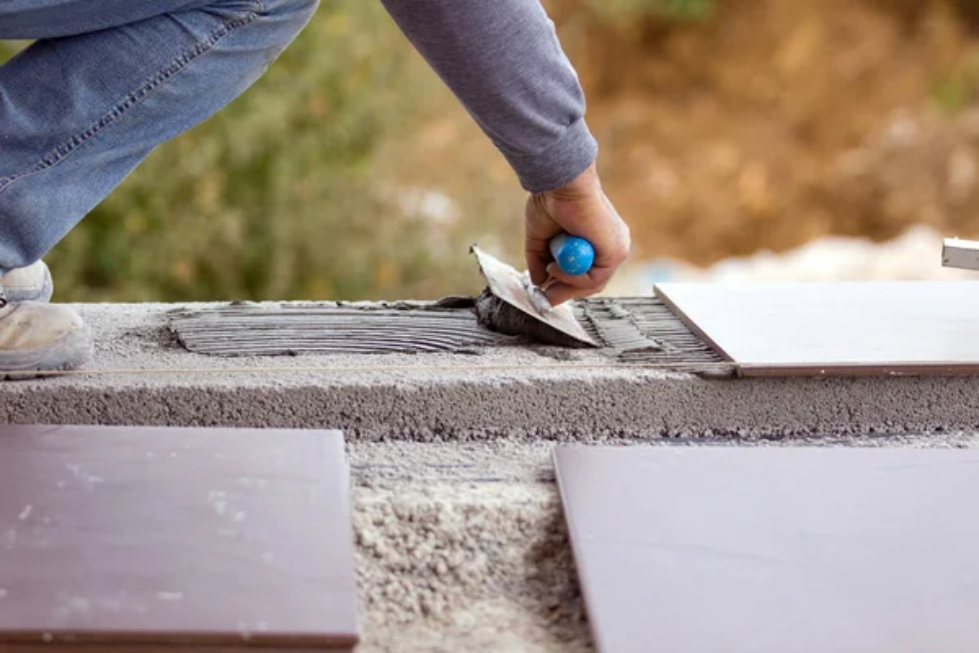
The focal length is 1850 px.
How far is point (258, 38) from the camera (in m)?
1.51
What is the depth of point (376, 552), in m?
1.29
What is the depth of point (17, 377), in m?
1.45
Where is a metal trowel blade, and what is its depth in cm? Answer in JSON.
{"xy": [524, 299], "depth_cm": 157.5}
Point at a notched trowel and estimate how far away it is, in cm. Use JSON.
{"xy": [524, 306], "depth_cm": 156.5}
